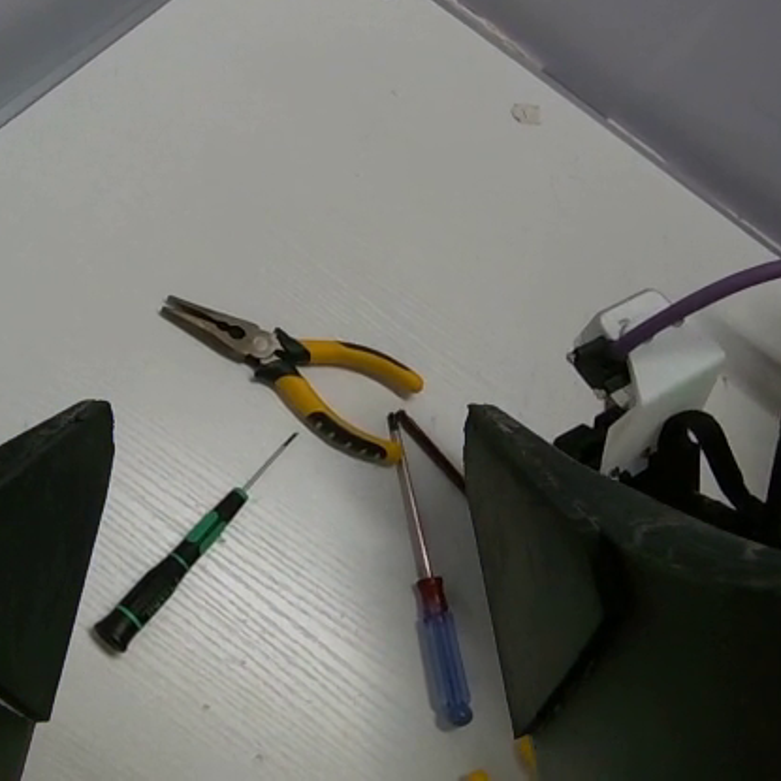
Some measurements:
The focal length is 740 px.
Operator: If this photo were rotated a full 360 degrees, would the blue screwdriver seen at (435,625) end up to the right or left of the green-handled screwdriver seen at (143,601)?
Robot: right
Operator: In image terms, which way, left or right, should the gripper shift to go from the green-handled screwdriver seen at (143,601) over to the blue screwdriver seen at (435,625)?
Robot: right
